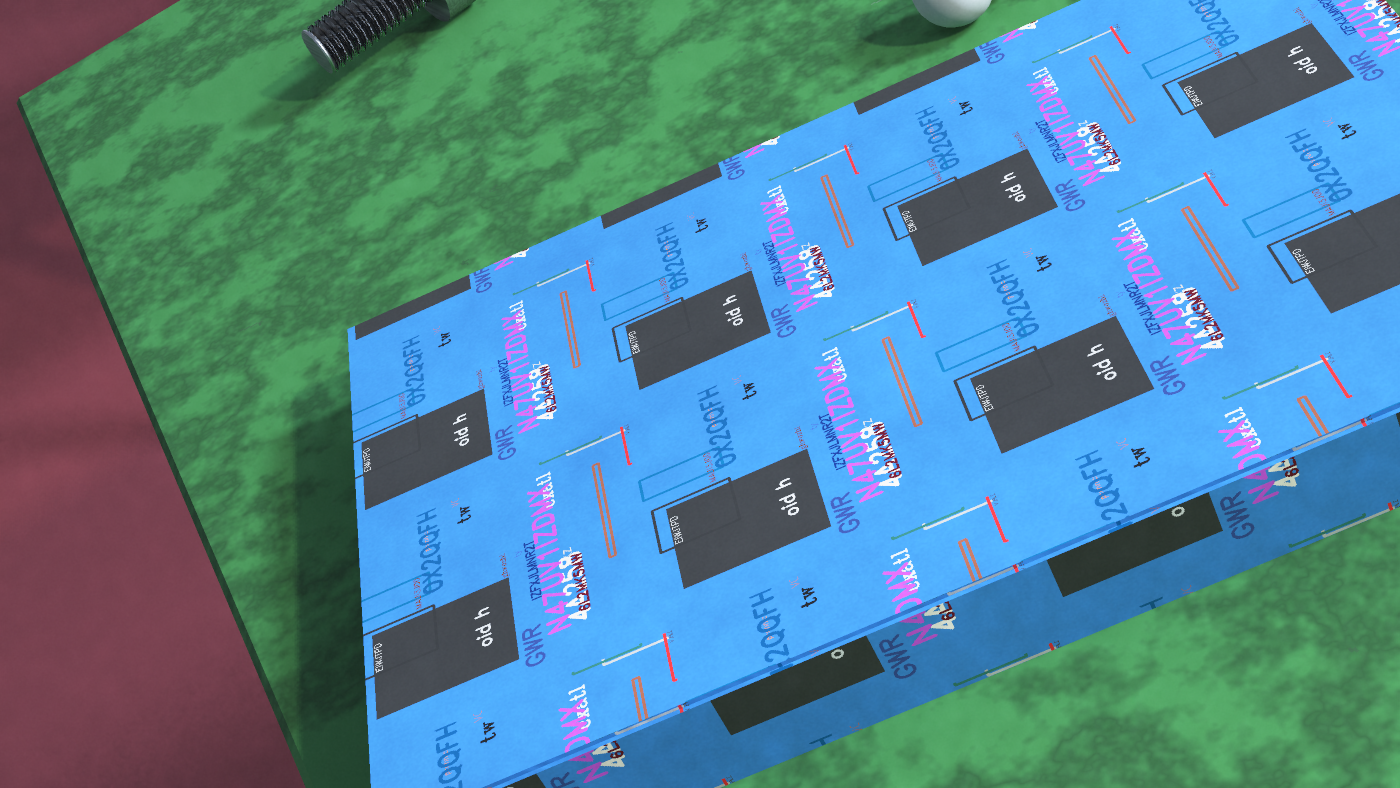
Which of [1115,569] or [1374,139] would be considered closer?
[1115,569]

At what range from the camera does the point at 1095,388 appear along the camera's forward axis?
16.94 inches

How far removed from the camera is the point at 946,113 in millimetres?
517

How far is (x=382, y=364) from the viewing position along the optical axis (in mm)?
533

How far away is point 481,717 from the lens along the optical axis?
43.1cm

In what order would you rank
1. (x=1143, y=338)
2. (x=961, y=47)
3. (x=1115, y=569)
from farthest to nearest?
1. (x=961, y=47)
2. (x=1143, y=338)
3. (x=1115, y=569)

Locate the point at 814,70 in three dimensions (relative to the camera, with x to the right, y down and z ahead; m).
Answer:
(0.029, -0.083, 0.596)

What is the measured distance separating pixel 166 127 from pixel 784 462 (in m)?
0.343

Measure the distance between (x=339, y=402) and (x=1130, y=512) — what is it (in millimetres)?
234

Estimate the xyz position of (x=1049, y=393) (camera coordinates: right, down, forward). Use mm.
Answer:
(65, 0, 434)

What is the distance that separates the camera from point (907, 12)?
0.599 meters

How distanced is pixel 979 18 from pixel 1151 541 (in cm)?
21.4

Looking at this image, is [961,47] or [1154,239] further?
[961,47]

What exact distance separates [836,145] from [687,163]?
71mm

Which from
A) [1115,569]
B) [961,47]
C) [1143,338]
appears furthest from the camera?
[961,47]

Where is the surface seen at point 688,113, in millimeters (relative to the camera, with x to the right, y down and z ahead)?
(-3, -73, 605)

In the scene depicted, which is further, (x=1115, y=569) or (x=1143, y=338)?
(x=1143, y=338)

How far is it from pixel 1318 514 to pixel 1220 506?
0.019 meters

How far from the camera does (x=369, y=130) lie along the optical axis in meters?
0.669

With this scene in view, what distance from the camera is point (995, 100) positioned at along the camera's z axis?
513 millimetres

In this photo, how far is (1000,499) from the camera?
419 millimetres

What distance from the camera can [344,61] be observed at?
685 mm

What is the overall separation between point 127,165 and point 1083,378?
0.382 metres
